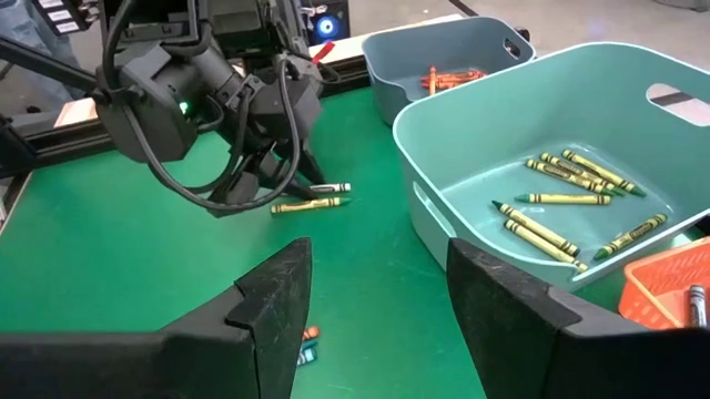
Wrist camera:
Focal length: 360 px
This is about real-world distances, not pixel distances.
distance from the spot at pixel (505,319) to the spot at pixel (365,112) is roughly 47.5 centimeters
The spot at pixel (220,93) has a depth from the camera of 31.3 centimeters.
The depth of the spot at pixel (365,112) exceeds that of the spot at pixel (283,241) by 14.2 centimeters.
The range from the camera to the spot at pixel (465,192) is 39.6 centimeters.
